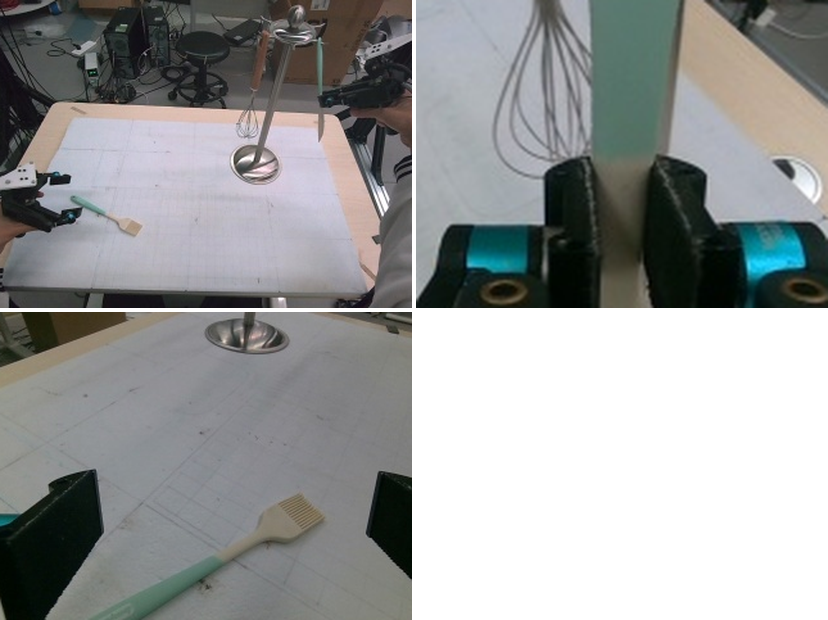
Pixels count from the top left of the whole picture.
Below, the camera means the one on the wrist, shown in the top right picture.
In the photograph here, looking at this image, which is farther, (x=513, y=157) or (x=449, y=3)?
(x=449, y=3)

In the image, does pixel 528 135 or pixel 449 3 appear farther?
pixel 449 3

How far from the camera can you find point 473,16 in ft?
1.877

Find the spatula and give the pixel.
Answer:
[634,18]

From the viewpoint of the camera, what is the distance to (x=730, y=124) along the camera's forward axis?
0.484 m

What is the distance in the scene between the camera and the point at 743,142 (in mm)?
472

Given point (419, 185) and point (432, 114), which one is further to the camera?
point (432, 114)

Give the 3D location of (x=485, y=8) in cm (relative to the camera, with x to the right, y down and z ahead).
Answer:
(-14.6, -15.4, 57.9)

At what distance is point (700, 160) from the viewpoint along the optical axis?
1.507 ft

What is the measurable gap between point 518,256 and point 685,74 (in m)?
0.467

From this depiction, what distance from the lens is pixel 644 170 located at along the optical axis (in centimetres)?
11.1

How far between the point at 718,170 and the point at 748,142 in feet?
0.130

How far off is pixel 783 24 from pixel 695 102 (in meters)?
1.115

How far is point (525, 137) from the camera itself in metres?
0.477

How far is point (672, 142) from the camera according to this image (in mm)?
471

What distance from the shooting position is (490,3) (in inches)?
22.99

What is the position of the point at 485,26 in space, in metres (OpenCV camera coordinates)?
(-0.142, -0.132, 0.563)

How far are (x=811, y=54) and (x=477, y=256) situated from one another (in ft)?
4.845
